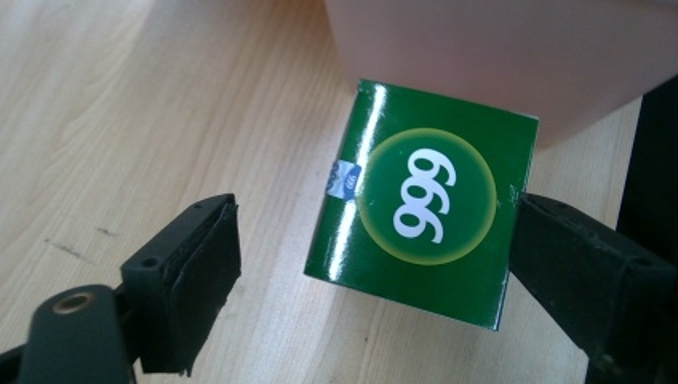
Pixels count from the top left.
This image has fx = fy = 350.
At what distance from the camera does point (422, 232) appear? Report lengths in m.
0.132 metres.

Tell me how far into the scene point (309, 352) sits, measured from the camera. Report lengths in m.
Point (309, 352) sits about 0.202 metres away.

Which one is closer up, point (59, 69) or point (269, 287)?
Point (269, 287) is nearer.

How much further from the camera does point (488, 60) appear to be than point (549, 42)? Report lengths in m.
It's 0.021 metres farther away.

Tell me the distance from the viewpoint to point (501, 260). Report lengths in m.
Depth: 0.128 metres.

